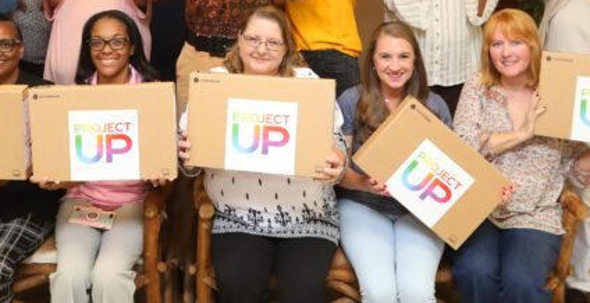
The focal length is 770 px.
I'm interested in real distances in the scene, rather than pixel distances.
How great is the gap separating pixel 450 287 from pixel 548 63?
0.77m

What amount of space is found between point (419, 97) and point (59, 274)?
4.00ft

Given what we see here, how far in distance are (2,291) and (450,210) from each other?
1331 mm

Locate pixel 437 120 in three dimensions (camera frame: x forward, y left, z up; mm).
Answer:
(2160, -388, 89)

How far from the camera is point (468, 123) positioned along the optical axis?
2426 mm

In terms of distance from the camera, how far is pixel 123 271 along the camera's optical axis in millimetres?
2232

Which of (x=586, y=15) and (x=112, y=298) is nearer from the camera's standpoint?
(x=112, y=298)

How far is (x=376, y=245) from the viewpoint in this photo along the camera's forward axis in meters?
2.37

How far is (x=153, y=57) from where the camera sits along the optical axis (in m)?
3.04

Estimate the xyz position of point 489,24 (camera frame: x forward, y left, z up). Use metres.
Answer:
(2.43, -0.60, 0.40)

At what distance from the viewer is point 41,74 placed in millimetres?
2876

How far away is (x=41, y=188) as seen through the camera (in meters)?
2.39

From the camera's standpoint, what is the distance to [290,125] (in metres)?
2.11

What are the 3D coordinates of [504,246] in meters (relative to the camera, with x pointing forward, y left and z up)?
(2.42, -0.63, -0.29)

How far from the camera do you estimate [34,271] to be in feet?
7.61

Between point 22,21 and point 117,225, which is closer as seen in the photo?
point 117,225

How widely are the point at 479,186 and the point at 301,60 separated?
2.33ft

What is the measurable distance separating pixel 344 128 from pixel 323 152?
32 centimetres

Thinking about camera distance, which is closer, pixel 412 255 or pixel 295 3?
pixel 412 255

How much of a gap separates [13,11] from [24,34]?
0.16m

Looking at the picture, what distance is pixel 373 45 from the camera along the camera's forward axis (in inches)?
94.8
